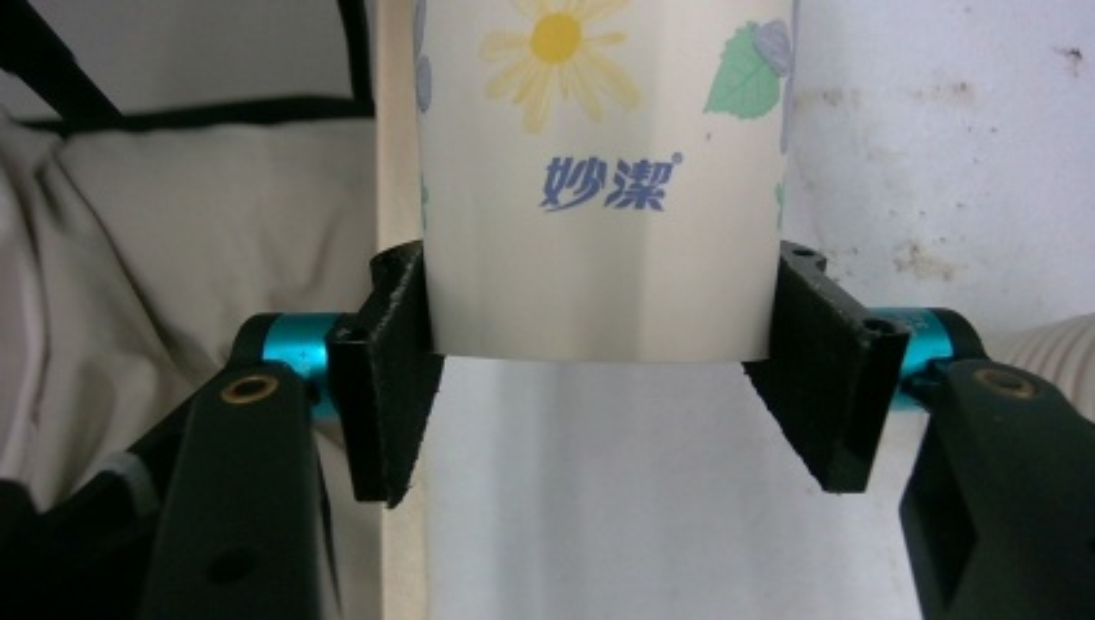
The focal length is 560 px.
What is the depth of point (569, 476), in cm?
17.5
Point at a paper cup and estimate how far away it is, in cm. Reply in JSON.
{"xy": [603, 104], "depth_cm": 7.4}
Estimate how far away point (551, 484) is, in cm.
17.4
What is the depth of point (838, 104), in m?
0.21
